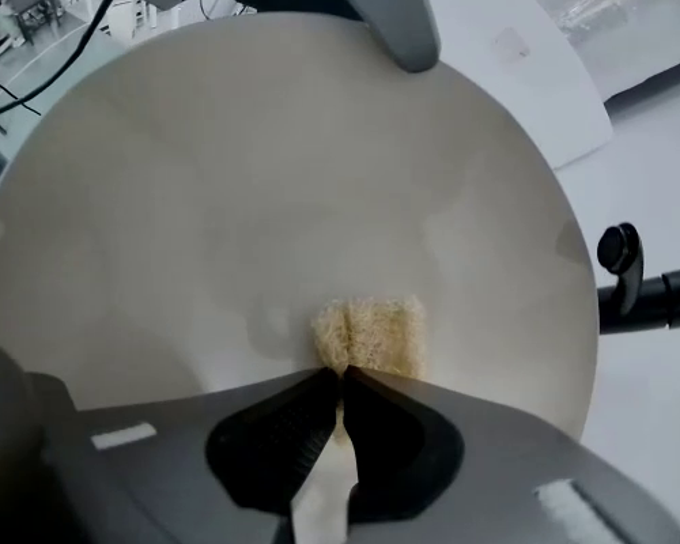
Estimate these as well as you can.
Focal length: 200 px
Given point (389,346) and point (259,275), return the one farther from the camera. Format: JSON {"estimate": "point (389,346)"}
What is the distance between the camera and point (276,276) (cm)? A rough figure will do. Format: JSON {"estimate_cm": 10}
So how far away from us is the yellow scrub sponge at (369,333) in this picture (cm)? A rough figure will do. Format: JSON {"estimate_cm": 11}
How far is point (460,136) from me, looking through this camera (cm)? A rough figure will do. Format: JSON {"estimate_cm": 10}
What is the distance between the camera and point (358,314) (cm)? A rough figure will do. Format: JSON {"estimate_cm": 11}
For this image, determine the depth of point (497,117). Give it in cm. A rough figure will do. Format: JSON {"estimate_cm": 9}
Estimate the camera's range to point (299,365). Give it in cm. A rough figure will do. Format: JSON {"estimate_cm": 10}
